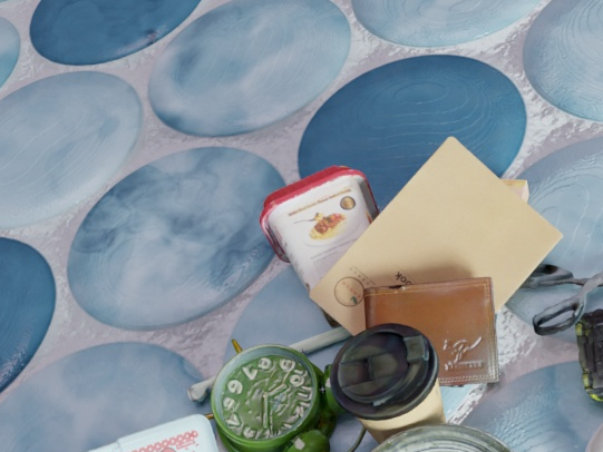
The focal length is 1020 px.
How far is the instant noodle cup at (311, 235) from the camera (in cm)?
103.1
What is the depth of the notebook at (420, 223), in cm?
97.3
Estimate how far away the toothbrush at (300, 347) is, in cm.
102.0
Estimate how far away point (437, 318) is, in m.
0.93
